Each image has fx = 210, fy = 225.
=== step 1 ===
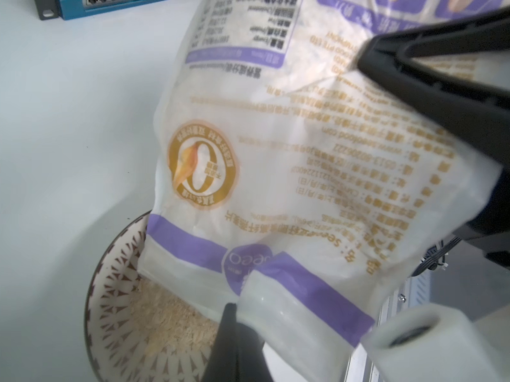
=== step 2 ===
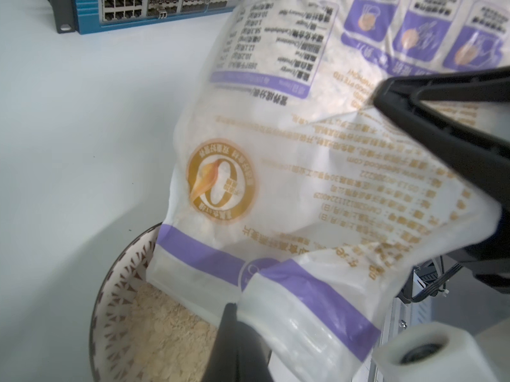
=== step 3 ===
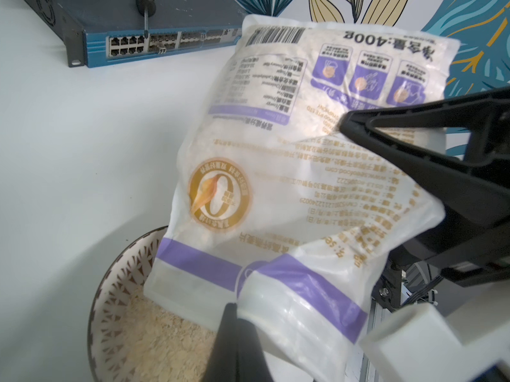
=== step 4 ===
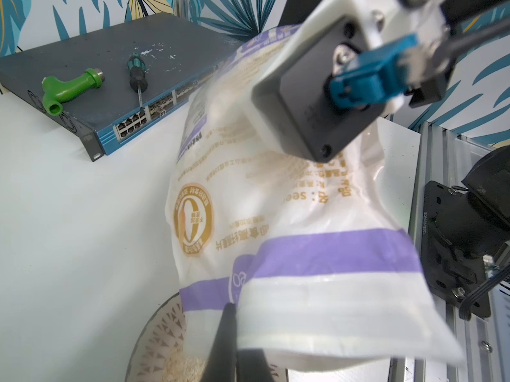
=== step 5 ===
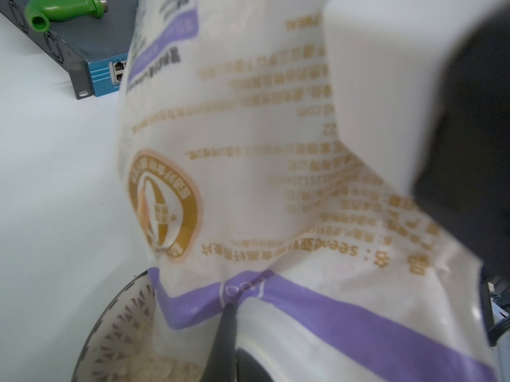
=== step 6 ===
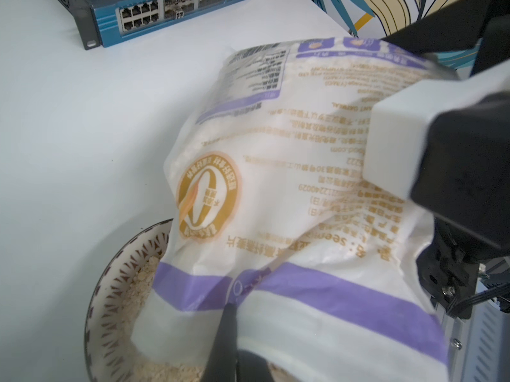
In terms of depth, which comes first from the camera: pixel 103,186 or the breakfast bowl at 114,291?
Of pixel 103,186 and the breakfast bowl at 114,291, the camera is closer to the breakfast bowl at 114,291.
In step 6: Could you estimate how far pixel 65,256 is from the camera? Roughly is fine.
The camera depth at pixel 65,256 is 163 mm.
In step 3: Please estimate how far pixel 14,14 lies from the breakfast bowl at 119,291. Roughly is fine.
distance from pixel 14,14 to the breakfast bowl at 119,291 is roughly 367 mm
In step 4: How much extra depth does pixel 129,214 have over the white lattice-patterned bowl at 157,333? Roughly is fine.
Behind the white lattice-patterned bowl at 157,333, at a greater camera distance, sits pixel 129,214, by 103 mm.
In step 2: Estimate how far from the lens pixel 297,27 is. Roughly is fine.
Along the camera's viewing axis, pixel 297,27 is 106 mm out.
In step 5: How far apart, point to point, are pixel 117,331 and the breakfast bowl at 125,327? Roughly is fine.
Measured point to point, pixel 117,331 and the breakfast bowl at 125,327 are 5 mm apart.
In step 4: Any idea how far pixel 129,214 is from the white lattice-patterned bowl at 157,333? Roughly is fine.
The Euclidean distance from pixel 129,214 to the white lattice-patterned bowl at 157,333 measures 157 mm.
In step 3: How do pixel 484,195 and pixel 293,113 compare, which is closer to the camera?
Checking pixel 484,195 against pixel 293,113, the one with less depth is pixel 484,195.
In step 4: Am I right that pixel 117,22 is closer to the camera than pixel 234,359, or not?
No.
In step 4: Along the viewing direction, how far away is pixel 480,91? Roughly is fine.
The camera sees pixel 480,91 at a depth of 475 mm.
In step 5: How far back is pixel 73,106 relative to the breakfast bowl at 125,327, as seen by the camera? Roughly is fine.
Seen from the camera, pixel 73,106 lies further off than the breakfast bowl at 125,327 by about 123 mm.
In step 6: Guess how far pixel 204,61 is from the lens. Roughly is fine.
The photo places pixel 204,61 at a depth of 307 mm.
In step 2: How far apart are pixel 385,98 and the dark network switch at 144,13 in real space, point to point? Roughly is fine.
The actual distance between pixel 385,98 and the dark network switch at 144,13 is close to 339 mm.
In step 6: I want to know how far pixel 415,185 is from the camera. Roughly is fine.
The range from the camera to pixel 415,185 is 79 mm.
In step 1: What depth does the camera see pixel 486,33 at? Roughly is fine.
The distance between the camera and pixel 486,33 comes out to 82 mm.
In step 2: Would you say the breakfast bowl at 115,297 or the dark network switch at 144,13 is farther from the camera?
Of the breakfast bowl at 115,297 and the dark network switch at 144,13, the one with the larger depth is the dark network switch.
